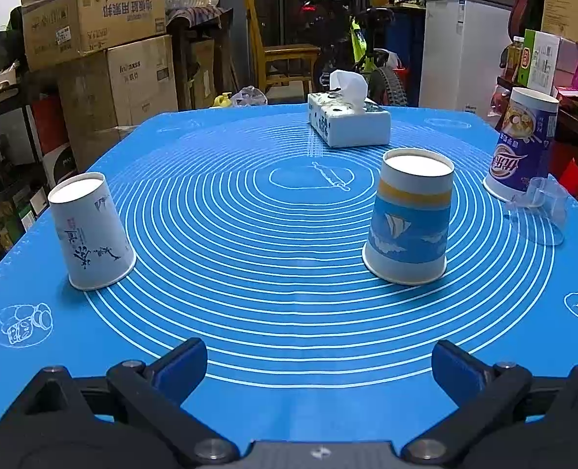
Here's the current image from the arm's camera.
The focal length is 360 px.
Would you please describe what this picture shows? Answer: A gripper faces a blue-covered table with several upside-down cups, a clear plastic cup and a tissue box on it, with cardboard boxes and a wooden chair in the background.
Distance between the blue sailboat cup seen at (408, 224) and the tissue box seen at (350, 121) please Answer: Around 25.9 centimeters.
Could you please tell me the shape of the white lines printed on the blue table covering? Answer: Curved, concentric rings
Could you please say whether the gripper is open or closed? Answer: The gripper is open.
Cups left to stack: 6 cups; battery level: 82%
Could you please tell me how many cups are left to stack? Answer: 6 cups
